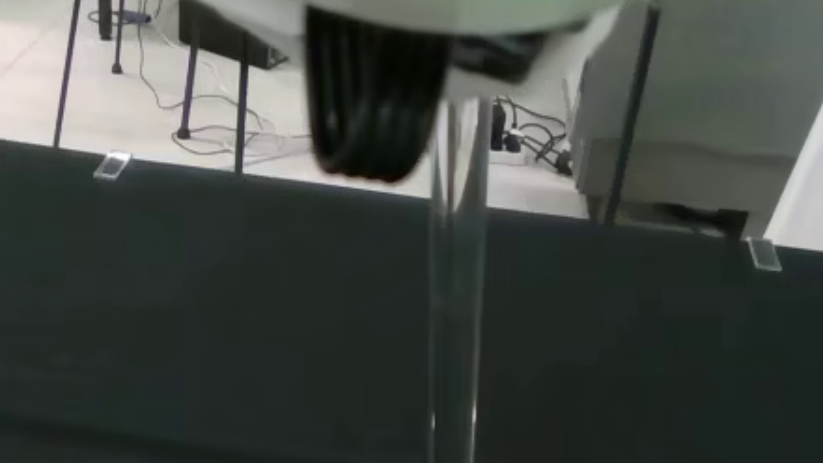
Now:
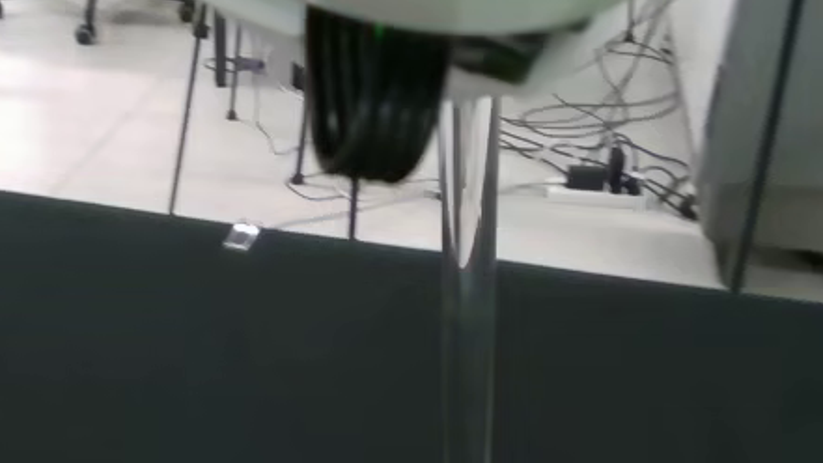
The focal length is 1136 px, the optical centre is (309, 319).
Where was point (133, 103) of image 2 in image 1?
[14, 55]
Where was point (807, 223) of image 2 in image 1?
[672, 176]
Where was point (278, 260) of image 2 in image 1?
[154, 191]
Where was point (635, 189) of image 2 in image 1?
[514, 146]
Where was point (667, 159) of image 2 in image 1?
[544, 117]
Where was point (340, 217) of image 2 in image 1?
[225, 164]
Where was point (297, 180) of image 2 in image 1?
[184, 134]
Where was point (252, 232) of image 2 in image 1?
[122, 159]
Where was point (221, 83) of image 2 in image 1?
[105, 36]
